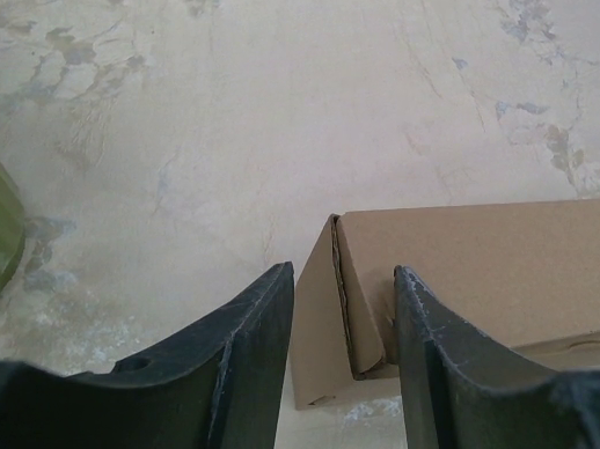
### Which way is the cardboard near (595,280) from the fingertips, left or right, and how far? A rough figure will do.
right: 10 cm

